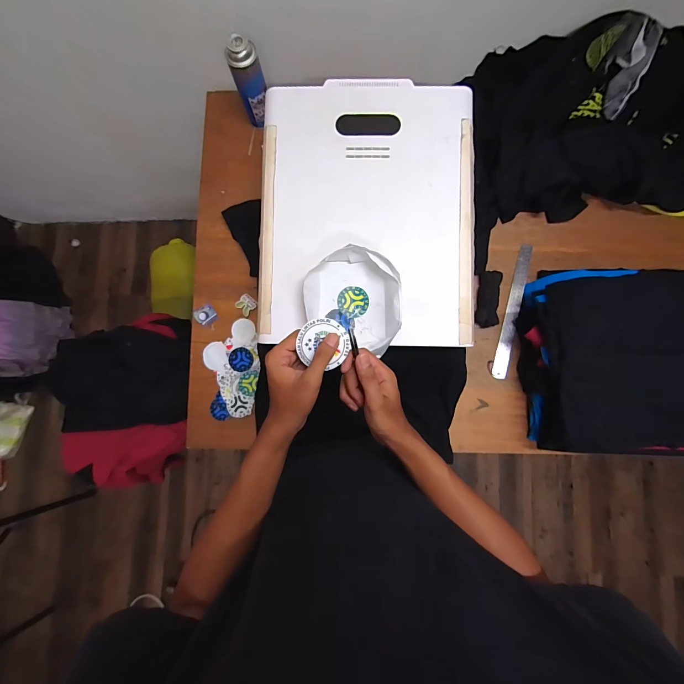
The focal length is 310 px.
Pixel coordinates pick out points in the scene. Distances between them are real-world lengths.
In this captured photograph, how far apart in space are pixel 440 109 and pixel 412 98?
5.5 centimetres

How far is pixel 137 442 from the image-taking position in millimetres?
875

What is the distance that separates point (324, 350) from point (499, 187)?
0.604 meters

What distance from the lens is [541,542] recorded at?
4.710ft

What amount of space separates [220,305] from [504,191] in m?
0.702

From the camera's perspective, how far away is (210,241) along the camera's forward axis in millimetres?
740

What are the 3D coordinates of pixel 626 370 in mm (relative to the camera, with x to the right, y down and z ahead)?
(680, 68, 742)

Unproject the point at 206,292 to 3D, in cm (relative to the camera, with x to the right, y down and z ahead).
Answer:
(-31.9, -11.7, 73.2)

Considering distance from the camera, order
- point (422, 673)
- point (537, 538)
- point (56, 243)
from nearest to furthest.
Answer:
1. point (422, 673)
2. point (537, 538)
3. point (56, 243)

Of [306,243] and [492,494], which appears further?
[492,494]

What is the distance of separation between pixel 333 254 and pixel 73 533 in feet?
5.977

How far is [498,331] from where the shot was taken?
2.375 feet

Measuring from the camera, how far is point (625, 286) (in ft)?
2.441

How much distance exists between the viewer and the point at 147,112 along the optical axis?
61.43 inches

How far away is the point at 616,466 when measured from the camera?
1.430 meters

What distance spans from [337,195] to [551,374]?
0.543m

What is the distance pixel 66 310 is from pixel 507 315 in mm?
1971

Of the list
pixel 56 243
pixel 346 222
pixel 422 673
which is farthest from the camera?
pixel 56 243

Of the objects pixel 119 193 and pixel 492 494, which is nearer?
pixel 492 494

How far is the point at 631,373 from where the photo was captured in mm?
736

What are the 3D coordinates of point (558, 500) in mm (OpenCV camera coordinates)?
(1019, 744, 1458)

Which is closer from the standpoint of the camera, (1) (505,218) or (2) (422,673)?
(2) (422,673)

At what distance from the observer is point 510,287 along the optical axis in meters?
0.731
